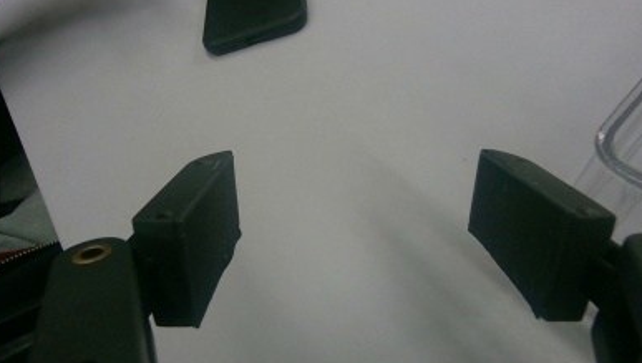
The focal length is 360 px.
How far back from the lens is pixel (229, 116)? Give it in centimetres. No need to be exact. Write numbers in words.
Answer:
Twenty-three centimetres
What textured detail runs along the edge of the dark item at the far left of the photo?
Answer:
A row of small, zipper-like teeth runs along its edge.
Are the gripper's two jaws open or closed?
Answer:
Open
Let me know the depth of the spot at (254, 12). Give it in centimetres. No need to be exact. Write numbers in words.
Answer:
Twenty-six centimetres
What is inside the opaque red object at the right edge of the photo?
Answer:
The object at the right edge is not opaque red but clear and colourless, and nothing can be seen inside the visible part.
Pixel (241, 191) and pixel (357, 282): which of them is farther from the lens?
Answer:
Pixel (241, 191)
